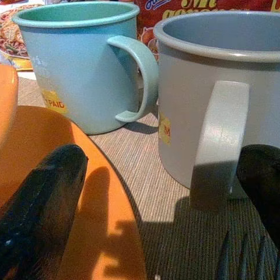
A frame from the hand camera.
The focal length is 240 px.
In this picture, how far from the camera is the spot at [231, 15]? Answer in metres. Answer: Around 0.131 metres.
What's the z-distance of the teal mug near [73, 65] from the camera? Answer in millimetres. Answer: That's 135 millimetres.
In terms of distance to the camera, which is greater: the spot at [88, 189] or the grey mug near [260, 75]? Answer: That would be the spot at [88, 189].
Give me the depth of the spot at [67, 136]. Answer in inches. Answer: 5.7 inches.
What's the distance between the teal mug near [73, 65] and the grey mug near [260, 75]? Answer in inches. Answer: Around 3.9 inches, point to point.
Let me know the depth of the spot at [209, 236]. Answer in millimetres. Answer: It's roughly 106 millimetres from the lens.
